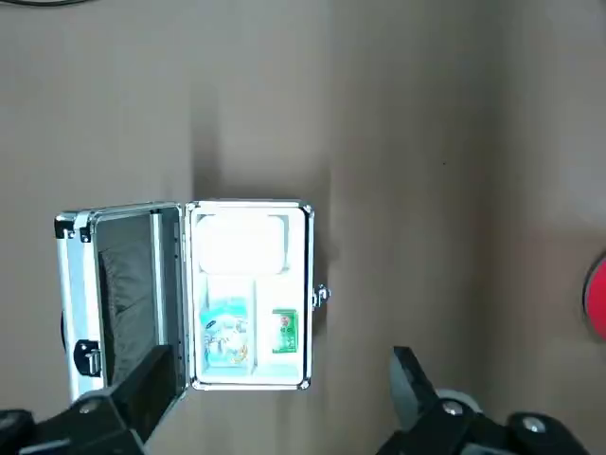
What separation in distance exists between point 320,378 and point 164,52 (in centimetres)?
57.4

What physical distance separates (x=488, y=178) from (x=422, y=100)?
16.3 cm

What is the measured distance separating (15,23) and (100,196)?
271 millimetres

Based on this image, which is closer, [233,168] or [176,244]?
[176,244]

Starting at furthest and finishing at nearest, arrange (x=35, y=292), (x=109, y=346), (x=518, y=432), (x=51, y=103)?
(x=35, y=292)
(x=51, y=103)
(x=109, y=346)
(x=518, y=432)

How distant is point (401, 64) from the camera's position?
558 millimetres

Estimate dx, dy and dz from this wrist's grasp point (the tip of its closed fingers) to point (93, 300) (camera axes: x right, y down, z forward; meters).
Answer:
(-0.169, 0.007, 0.150)

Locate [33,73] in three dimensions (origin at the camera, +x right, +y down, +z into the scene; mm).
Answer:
(-403, -237, 542)

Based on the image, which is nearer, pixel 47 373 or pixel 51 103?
pixel 51 103

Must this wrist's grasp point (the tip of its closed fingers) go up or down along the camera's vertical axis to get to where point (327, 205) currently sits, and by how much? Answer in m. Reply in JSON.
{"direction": "up", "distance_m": 0.094}

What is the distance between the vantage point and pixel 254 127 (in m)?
0.563

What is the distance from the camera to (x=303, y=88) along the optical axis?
0.558 meters

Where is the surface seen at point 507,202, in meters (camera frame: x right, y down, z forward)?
(0.330, -0.049, 0.593)

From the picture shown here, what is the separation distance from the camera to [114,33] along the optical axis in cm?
53.8

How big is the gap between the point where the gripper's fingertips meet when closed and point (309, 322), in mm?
336

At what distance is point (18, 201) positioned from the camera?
0.565 m

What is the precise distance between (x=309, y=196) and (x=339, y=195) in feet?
0.157

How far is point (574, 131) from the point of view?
580 mm

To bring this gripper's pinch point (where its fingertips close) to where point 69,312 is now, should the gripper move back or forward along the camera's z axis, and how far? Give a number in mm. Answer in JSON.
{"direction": "forward", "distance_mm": 151}

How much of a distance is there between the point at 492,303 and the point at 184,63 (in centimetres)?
62.6

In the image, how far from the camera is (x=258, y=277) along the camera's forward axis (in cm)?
49.8

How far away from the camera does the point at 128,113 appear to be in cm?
55.4

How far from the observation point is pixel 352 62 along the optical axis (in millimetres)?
555

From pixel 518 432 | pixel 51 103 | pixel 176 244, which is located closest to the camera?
pixel 518 432

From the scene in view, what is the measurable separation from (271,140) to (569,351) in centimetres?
62.1

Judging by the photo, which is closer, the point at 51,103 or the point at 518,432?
the point at 518,432

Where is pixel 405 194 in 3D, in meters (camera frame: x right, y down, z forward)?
(0.161, -0.061, 0.585)
